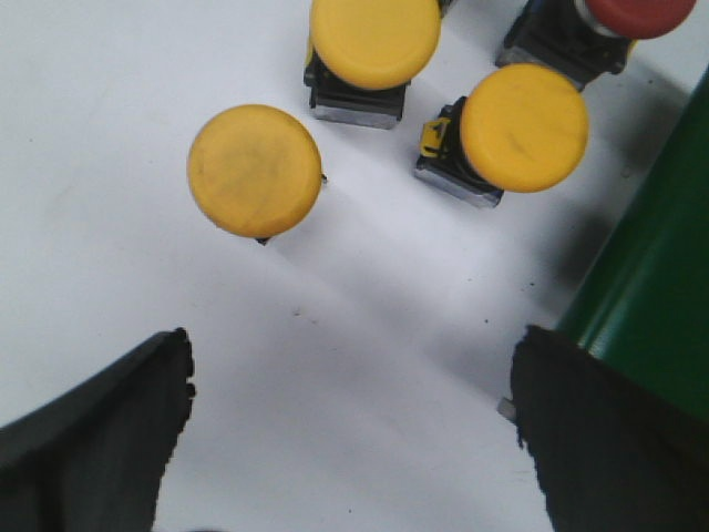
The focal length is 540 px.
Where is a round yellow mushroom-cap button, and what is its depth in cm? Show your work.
Location: (255, 171)
Endpoints: (194, 140), (315, 201)
Size in the image = √((315 − 194)² + (201 − 140)²) = 136 px
Actual size ≈ 3.8 cm
Distance from the camera = focal length × actual size / size in the image = 540 × 3.8 / 136 = 15.1 cm
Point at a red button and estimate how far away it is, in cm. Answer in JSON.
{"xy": [634, 19], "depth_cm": 16.4}
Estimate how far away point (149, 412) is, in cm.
9.2
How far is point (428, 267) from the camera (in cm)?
23.3
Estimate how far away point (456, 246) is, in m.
0.234
